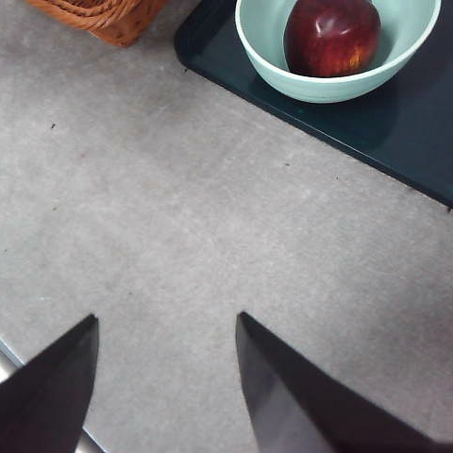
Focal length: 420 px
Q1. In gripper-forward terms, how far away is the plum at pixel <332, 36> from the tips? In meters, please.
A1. 0.18 meters.

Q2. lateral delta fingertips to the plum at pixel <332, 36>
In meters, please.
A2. Right: 0.10 meters.

